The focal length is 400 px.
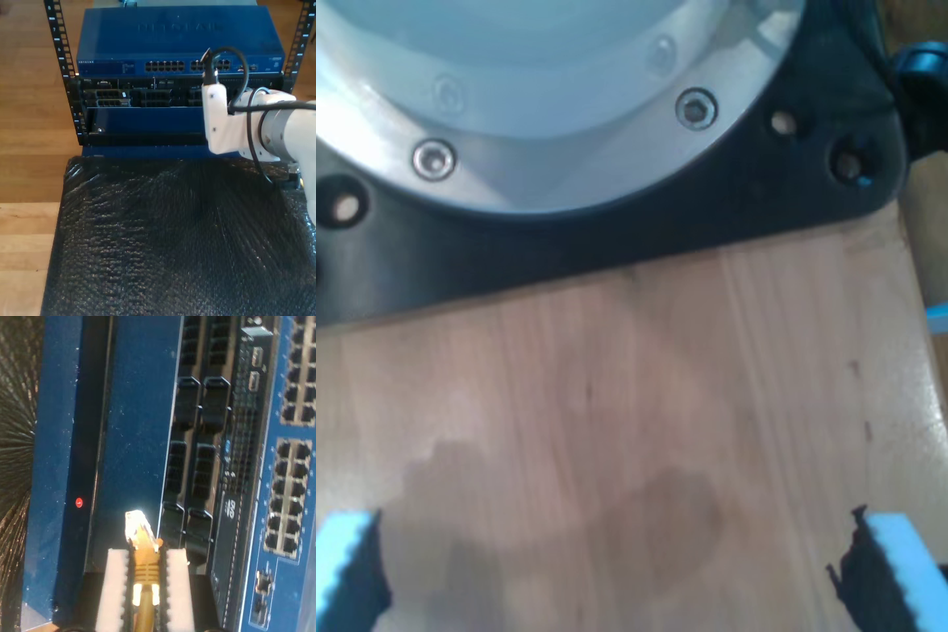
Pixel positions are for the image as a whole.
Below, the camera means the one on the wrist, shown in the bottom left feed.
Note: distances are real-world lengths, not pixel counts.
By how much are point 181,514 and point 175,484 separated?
2.7 cm

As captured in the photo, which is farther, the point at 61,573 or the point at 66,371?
the point at 61,573

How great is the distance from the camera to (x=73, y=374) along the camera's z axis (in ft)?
1.44

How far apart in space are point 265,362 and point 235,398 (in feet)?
0.11

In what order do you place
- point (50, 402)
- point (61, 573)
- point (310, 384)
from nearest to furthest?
point (310, 384), point (50, 402), point (61, 573)

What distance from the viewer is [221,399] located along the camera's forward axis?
0.33 meters

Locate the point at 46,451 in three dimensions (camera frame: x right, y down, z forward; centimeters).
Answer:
(-11.9, -2.4, 42.6)

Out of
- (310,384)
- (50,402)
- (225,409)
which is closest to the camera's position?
(310,384)

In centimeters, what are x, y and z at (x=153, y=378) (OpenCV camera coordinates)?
(-0.4, -9.2, 38.7)

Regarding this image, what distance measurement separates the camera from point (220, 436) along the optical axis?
12.98 inches

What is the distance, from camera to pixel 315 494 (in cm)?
29.8

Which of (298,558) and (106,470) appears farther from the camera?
(106,470)

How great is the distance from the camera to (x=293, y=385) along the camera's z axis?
306 millimetres

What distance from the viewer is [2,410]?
13.09 inches

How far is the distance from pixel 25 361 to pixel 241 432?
191 millimetres

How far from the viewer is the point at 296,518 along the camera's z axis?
0.31 metres

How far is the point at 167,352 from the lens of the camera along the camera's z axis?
37.6 cm

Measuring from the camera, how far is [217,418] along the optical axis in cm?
33.3

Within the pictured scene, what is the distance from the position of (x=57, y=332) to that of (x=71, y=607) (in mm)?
301

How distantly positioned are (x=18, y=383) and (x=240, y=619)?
0.878ft

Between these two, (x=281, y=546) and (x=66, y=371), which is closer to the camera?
(x=281, y=546)

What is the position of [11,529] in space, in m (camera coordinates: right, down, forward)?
(-0.131, 0.050, 0.358)

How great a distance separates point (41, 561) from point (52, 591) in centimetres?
4.5
